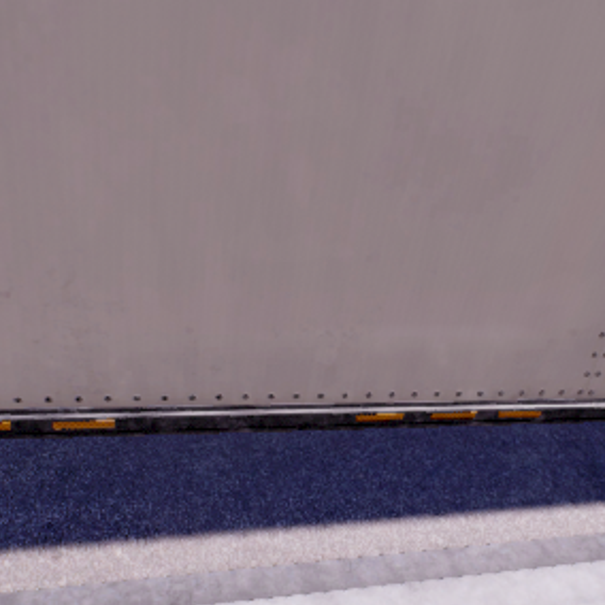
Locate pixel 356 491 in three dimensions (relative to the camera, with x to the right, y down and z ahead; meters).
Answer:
(0.37, 1.29, 4.46)

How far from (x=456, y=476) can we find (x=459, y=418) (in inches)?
54.6

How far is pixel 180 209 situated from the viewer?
2790 mm

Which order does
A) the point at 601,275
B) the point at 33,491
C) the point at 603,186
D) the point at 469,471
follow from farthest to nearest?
the point at 469,471 → the point at 33,491 → the point at 601,275 → the point at 603,186

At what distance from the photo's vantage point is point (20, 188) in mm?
2677

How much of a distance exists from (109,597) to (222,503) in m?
0.95

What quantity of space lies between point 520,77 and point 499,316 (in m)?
1.06

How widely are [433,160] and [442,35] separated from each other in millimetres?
452

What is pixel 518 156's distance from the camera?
2.88 metres

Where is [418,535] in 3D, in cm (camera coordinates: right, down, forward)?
(74, 149, 411)

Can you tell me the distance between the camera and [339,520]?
4196 millimetres

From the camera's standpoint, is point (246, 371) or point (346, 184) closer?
point (346, 184)

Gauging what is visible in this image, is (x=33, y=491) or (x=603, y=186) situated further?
(x=33, y=491)

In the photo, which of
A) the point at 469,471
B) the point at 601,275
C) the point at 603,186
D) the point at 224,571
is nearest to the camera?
the point at 603,186

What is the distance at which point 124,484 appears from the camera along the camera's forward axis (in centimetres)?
441

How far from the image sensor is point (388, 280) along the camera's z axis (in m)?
3.06

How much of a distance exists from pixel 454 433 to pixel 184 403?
8.63 feet

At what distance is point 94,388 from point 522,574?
7.96 feet

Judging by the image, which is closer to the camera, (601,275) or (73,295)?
(73,295)

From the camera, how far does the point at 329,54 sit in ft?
8.58

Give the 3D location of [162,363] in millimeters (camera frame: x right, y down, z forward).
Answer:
(-598, 288, 3081)

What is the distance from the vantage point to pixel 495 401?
3461mm

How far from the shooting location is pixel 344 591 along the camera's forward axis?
3.35 meters
